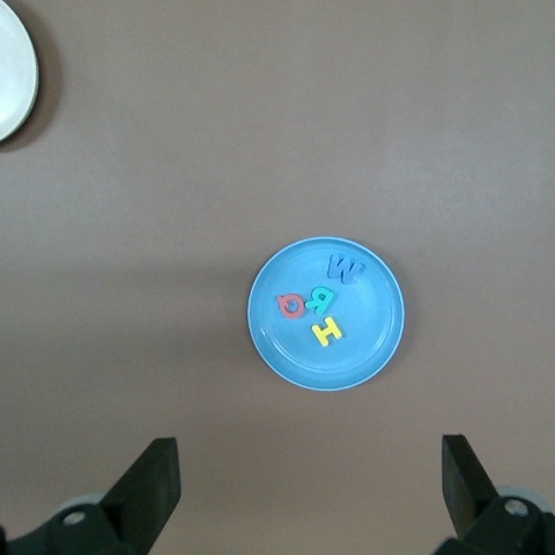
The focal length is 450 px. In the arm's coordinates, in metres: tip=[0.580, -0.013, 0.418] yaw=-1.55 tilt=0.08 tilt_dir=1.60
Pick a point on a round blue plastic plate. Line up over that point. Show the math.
Round blue plastic plate: at (327, 312)
Going straight down, the gripper lands at: (354, 287)
Offset right in the image ≈ -0.035 m
Offset up in the image ≈ -0.032 m
Image right, in the arm's axes = (cos(yaw), sin(yaw)) = (cos(-1.55), sin(-1.55)) = (0.021, -1.000)
Image up, in the arm's axes = (-sin(yaw), cos(yaw)) = (1.000, 0.021)
Move = offset right · image right + offset up · image up = -0.035 · (0.021, -1.000) + (-0.032) · (1.000, 0.021) = (-0.033, 0.034) m
New position = tip + move = (0.580, -0.013) + (-0.033, 0.034) = (0.547, 0.021) m
Length of the move = √((-0.033)² + 0.034²) = 0.047 m
Lined up before the move (within 0.02 m)? 0.047 ≥ 0.02, so no
